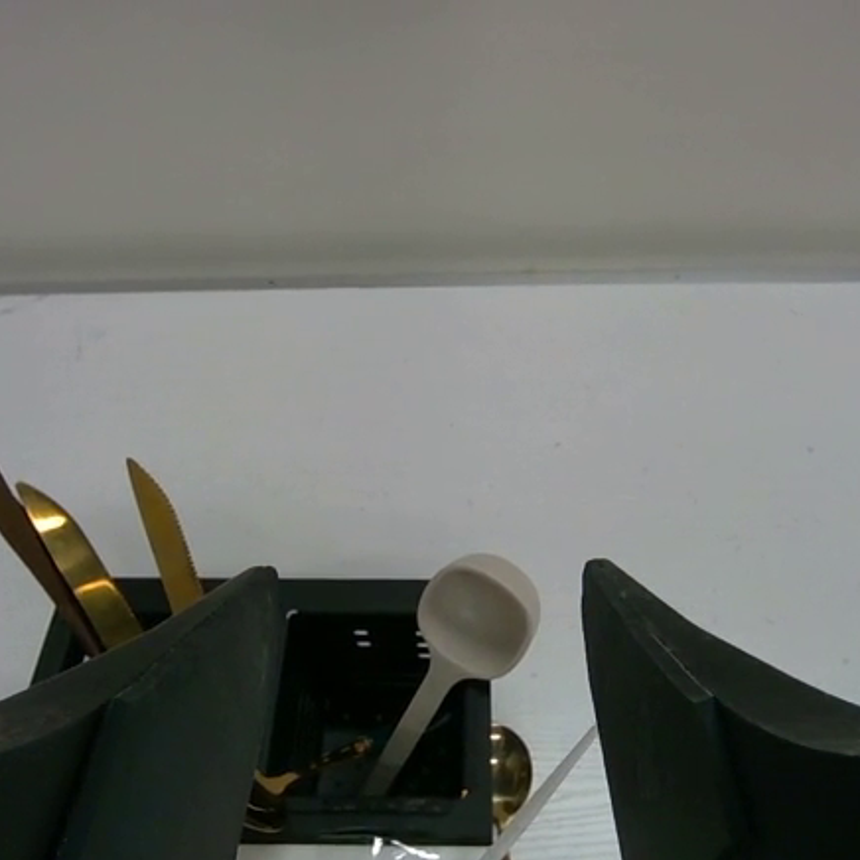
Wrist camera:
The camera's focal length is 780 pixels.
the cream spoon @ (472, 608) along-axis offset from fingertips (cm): 7.1
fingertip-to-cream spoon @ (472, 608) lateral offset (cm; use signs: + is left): -1.1
